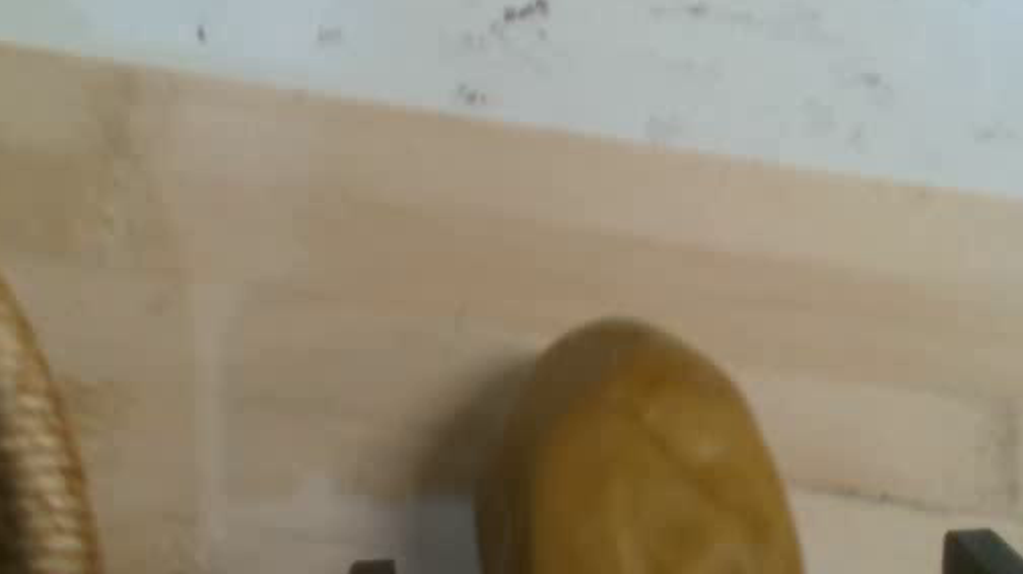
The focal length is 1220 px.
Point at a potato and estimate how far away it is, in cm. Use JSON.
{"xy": [638, 548], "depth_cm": 18.7}
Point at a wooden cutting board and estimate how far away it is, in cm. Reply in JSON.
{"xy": [287, 295], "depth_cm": 25.5}
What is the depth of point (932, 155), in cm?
28.7
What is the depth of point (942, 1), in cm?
29.7
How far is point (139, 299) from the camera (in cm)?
25.2
